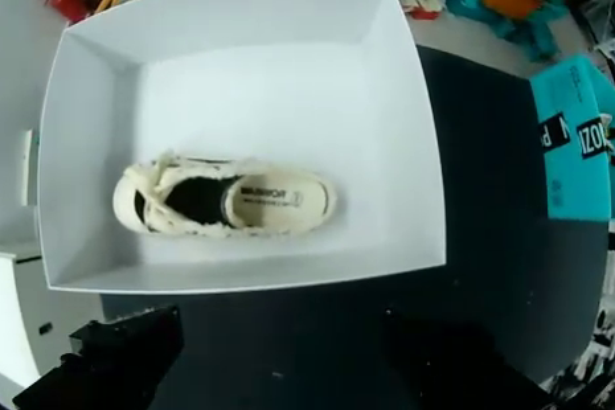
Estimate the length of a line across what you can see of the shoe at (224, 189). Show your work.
Physical size ≈ 7.0 cm
Edges: (221, 237), (227, 162)
Size in the image = √((227 - 221)² + (237 - 162)²) = 75 px
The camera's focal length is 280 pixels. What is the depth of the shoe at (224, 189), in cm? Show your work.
Depth = focal length · physical size / size in the image = 280 · 7.0 / 75 = 26.1 cm
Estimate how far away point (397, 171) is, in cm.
29.2
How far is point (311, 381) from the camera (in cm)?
34.7
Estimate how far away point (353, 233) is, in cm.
34.3
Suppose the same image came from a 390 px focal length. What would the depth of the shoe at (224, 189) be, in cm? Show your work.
Depth = focal length · physical size / size in the image = 390 · 7.0 / 75 = 36.4 cm
